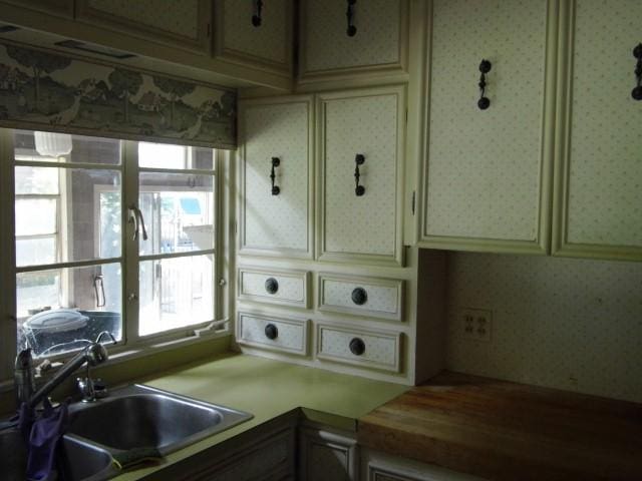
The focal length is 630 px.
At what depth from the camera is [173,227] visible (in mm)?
2389

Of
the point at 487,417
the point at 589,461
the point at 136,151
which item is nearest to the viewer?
the point at 589,461

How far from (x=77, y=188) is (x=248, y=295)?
0.81 m

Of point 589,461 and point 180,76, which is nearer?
point 589,461

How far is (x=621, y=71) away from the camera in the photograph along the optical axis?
1.67 meters

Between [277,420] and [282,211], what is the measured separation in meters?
0.85

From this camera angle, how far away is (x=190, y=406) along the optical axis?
6.44ft

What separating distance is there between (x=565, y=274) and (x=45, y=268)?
168 centimetres

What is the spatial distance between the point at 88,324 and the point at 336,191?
0.97 meters

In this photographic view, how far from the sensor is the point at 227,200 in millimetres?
2588

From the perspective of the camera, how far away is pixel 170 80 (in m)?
2.24

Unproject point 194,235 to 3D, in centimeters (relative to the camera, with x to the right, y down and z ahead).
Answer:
(-50, -2, 248)

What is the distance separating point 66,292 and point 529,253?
4.73 feet

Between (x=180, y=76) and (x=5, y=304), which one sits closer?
(x=5, y=304)

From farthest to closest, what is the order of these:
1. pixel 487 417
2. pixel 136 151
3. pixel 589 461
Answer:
pixel 136 151 > pixel 487 417 > pixel 589 461

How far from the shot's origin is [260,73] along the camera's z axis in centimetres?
224

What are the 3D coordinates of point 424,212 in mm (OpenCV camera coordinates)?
(331, -88, 2014)

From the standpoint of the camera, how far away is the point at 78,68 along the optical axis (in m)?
1.94

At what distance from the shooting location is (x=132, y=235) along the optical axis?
2.21 meters

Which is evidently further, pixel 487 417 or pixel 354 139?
pixel 354 139

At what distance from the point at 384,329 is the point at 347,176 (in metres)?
0.56

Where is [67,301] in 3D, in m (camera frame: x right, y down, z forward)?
(-0.82, 0.20, 2.04)

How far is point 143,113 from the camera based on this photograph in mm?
2148
